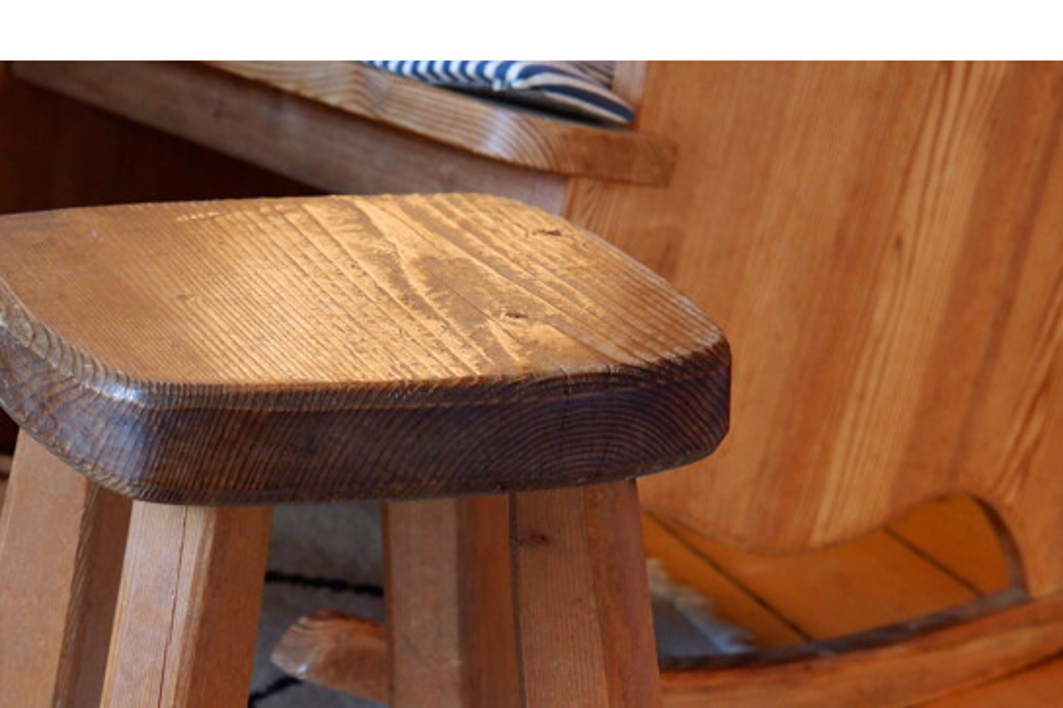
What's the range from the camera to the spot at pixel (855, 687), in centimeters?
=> 174.2 centimeters.
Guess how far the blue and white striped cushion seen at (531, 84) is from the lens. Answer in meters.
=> 1.435 meters.
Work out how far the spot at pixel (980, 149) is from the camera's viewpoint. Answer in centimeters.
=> 161.0 centimeters.
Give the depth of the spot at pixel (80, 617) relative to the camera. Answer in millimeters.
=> 1192 millimeters.
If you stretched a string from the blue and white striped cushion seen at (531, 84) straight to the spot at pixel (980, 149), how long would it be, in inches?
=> 13.1 inches.
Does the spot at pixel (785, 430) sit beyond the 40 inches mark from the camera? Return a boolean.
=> True
